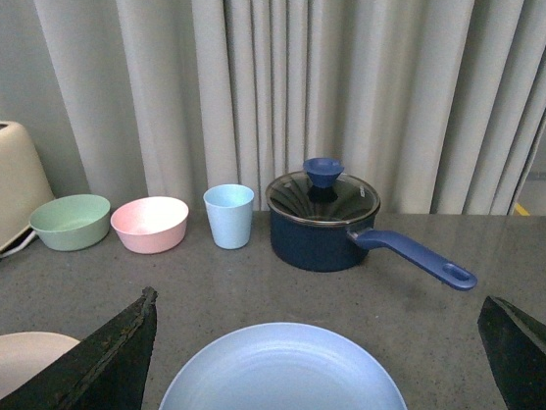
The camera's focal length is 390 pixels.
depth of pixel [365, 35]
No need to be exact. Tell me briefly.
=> Pixel [365, 35] sits 0.58 m from the camera.
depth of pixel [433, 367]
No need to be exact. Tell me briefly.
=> Pixel [433, 367] sits 0.41 m from the camera.
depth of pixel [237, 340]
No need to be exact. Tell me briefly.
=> Pixel [237, 340] sits 0.41 m from the camera.
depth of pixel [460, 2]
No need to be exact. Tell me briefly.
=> Pixel [460, 2] sits 0.52 m from the camera.
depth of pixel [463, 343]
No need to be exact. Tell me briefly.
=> Pixel [463, 343] sits 0.44 m from the camera.
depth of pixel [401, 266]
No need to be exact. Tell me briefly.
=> Pixel [401, 266] sits 0.57 m from the camera.
